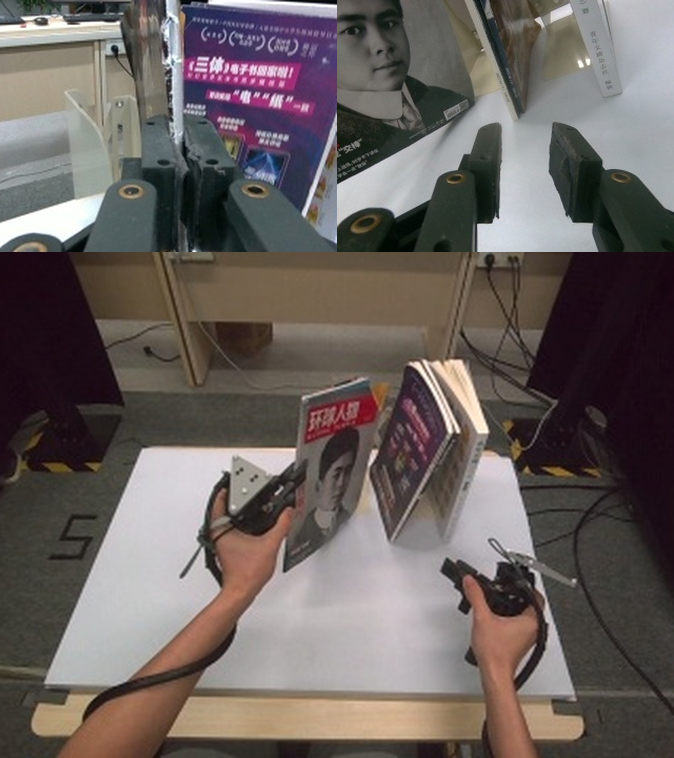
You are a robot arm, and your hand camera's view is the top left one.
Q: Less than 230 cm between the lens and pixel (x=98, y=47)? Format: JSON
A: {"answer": true}
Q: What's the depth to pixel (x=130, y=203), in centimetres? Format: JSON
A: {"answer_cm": 6.7}
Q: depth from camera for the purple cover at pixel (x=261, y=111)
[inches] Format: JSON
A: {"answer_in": 12.0}
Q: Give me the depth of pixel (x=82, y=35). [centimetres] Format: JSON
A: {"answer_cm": 146.6}
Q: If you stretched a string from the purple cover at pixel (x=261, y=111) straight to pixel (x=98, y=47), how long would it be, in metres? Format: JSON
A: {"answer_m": 1.385}
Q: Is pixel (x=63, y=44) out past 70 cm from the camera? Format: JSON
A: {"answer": true}
